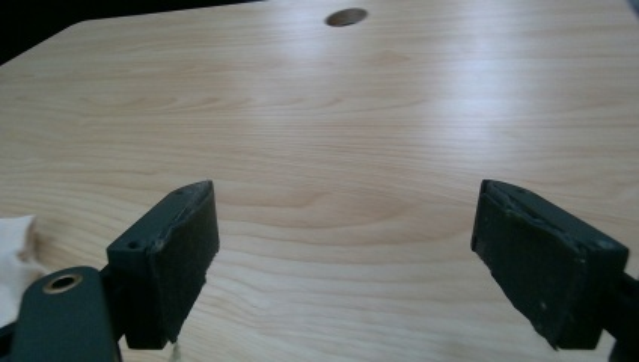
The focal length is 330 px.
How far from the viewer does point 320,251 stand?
0.17 m

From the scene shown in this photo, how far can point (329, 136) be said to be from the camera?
0.23 metres

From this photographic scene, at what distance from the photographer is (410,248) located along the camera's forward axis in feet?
0.53

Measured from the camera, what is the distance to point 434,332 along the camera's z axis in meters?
0.13

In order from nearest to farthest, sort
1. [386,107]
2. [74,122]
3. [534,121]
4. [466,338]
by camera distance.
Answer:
[466,338], [534,121], [386,107], [74,122]

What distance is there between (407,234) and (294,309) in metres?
0.07

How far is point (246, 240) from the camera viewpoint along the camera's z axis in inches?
7.32

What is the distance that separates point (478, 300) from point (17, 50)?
0.82 m

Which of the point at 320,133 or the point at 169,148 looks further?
the point at 169,148

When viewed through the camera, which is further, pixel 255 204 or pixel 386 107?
pixel 386 107

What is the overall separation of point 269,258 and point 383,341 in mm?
71

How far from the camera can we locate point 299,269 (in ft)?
0.55

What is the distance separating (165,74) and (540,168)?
1.205ft

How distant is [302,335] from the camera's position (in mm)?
144

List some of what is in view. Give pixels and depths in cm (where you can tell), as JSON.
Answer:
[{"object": "sock", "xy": [14, 252]}, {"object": "light wooden table", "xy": [362, 128], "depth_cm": 23.2}]

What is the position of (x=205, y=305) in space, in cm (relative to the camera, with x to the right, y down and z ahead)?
(-5.7, 6.2, 16.3)

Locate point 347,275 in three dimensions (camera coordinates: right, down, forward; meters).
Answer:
(0.014, 0.046, 0.159)

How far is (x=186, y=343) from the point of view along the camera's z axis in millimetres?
152
